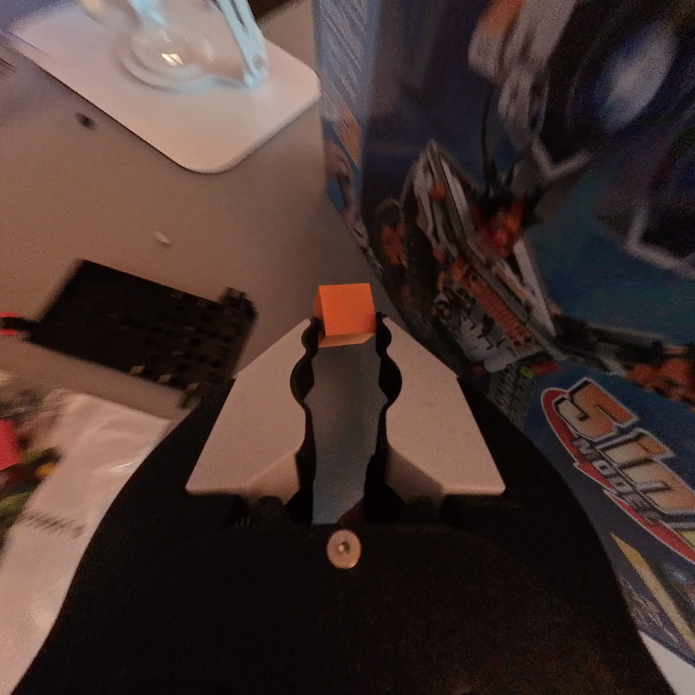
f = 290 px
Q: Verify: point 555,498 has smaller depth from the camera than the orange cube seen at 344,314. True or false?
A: true
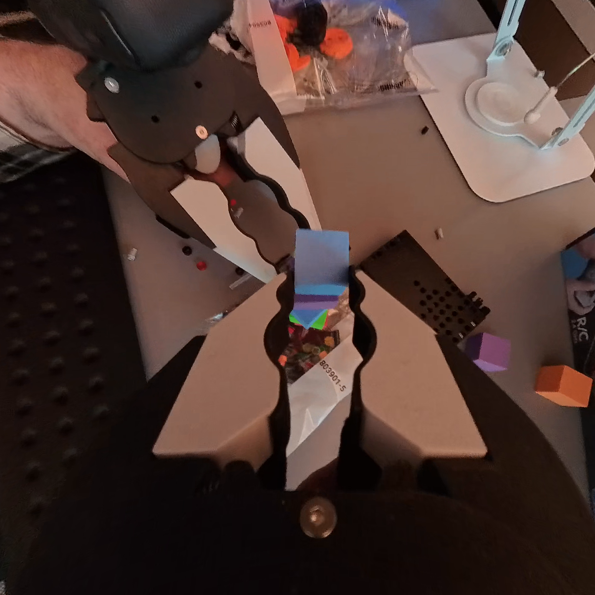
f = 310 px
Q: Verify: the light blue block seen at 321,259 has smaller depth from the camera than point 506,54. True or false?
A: true
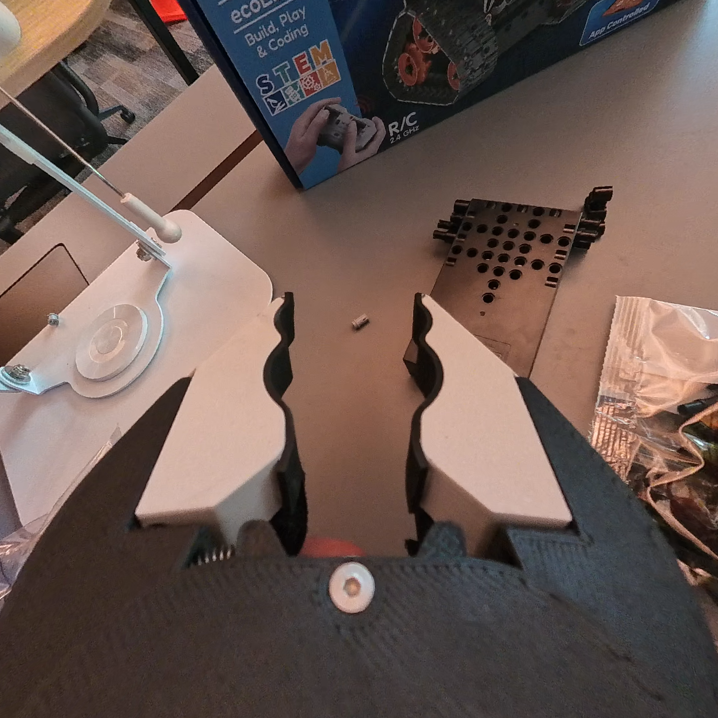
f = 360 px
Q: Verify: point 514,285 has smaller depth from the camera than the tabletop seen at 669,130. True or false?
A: true
